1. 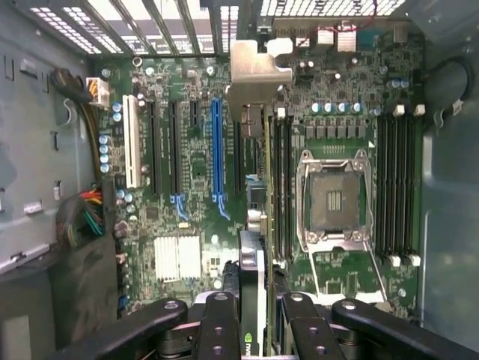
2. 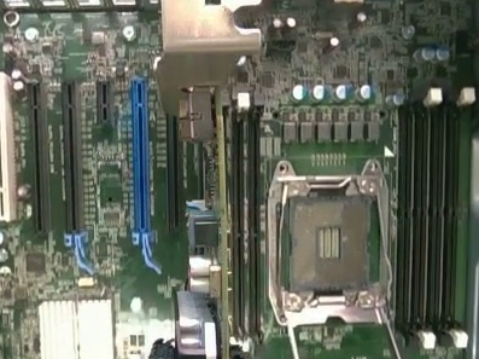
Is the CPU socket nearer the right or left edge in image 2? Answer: right
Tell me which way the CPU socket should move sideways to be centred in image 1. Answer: left
